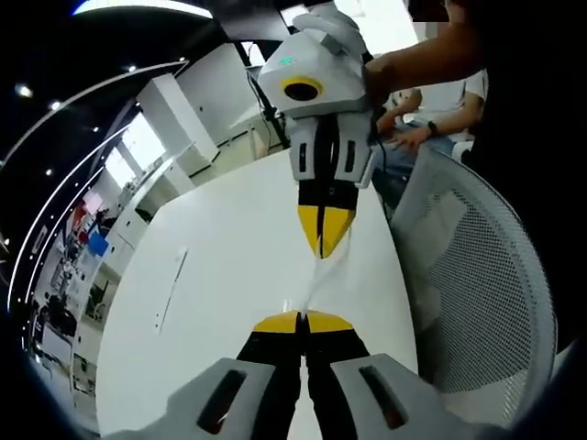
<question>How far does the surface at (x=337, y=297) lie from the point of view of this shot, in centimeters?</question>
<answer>30 cm</answer>
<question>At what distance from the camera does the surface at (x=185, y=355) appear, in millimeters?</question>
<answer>299 mm</answer>
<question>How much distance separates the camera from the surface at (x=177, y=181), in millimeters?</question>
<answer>2537 mm</answer>
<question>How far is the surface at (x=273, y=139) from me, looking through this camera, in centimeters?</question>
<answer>268 cm</answer>
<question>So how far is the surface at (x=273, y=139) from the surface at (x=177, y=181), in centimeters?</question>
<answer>162 cm</answer>
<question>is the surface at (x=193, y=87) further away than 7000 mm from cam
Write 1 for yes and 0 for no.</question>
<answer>0</answer>
